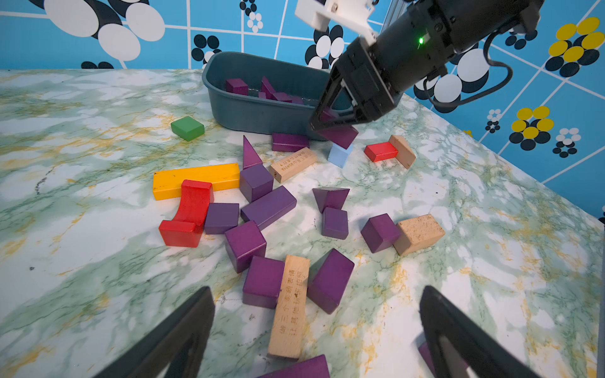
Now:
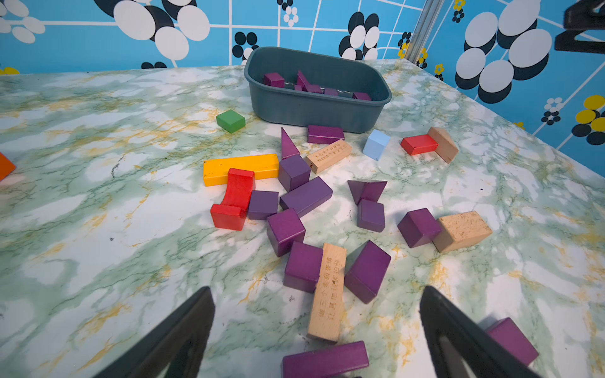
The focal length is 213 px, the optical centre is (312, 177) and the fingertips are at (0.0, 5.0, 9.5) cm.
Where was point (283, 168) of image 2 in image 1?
[244, 178]
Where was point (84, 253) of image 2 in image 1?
out of view
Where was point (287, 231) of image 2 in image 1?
[246, 245]
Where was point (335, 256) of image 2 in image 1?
[298, 267]
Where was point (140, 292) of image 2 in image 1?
[68, 329]
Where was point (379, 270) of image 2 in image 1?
[342, 278]
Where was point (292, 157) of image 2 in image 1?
[254, 166]
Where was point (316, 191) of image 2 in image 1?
[279, 200]
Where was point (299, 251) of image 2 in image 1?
[259, 266]
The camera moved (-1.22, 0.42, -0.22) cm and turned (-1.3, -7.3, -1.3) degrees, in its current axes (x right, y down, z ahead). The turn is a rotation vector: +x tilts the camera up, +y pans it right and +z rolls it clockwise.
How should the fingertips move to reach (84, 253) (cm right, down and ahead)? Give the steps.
Same point in image 1: out of view, so can't triangulate
Estimated depth ≈ 18.7 cm
Right of the camera ≈ -20.1 cm
Down from the camera ≈ 6.3 cm
From the fingertips = (right, down, depth) - fingertips = (-20.1, 6.3, 18.7) - (0.0, 5.0, 9.5) = (-20.1, 1.3, 9.2) cm
Would closing now pinch that exact spot? no
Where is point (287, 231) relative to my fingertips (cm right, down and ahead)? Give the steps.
Same point in image 1: (246, 245)
Lens distortion: small, but non-square pixels can throw off triangulation
Estimated depth ≈ 20.4 cm
Right of the camera ≈ -2.4 cm
Down from the camera ≈ 4.9 cm
From the fingertips = (right, down, depth) - fingertips = (-2.4, 4.9, 20.4) - (0.0, 5.0, 9.5) = (-2.4, -0.1, 10.9) cm
Would closing now pinch that exact spot? no
